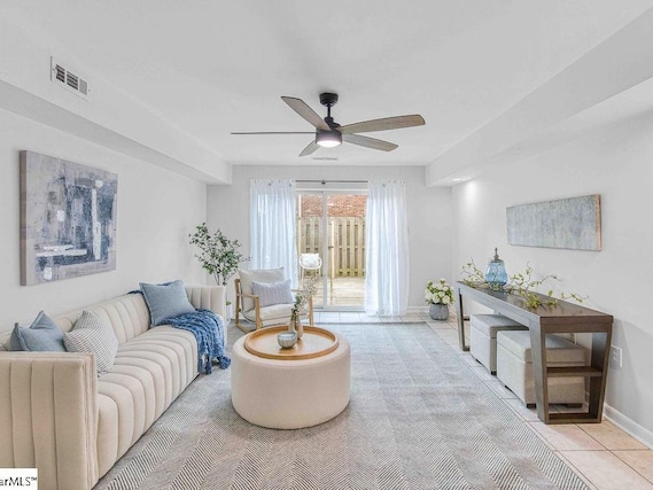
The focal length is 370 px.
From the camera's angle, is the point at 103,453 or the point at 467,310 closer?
the point at 103,453

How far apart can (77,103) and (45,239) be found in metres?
0.99

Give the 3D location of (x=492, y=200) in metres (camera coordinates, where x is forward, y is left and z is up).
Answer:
(4.56, -2.09, 0.56)

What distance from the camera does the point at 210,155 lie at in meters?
4.99

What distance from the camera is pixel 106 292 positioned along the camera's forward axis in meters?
3.51

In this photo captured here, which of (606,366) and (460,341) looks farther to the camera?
(460,341)

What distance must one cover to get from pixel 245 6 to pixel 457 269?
16.1 feet

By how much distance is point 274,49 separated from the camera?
2230mm

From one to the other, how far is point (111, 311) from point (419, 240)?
4443 millimetres

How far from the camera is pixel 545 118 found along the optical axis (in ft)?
8.67

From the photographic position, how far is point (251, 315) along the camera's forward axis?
4.98 meters

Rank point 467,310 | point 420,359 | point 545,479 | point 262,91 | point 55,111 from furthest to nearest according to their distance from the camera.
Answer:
point 467,310
point 420,359
point 262,91
point 55,111
point 545,479

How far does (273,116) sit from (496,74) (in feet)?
6.29

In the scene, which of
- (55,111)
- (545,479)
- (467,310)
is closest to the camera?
(545,479)

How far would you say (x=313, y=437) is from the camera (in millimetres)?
2514

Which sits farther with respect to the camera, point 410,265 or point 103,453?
point 410,265

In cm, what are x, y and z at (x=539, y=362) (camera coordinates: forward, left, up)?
(265, -156, -85)

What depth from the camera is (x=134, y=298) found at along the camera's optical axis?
3.55 m

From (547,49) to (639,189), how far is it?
44.3 inches

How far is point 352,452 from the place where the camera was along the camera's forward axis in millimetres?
2349

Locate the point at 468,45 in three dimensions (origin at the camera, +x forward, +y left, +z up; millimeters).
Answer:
(2144, -839, 1174)

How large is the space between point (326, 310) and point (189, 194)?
2.82 meters

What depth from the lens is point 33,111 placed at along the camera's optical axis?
8.01ft
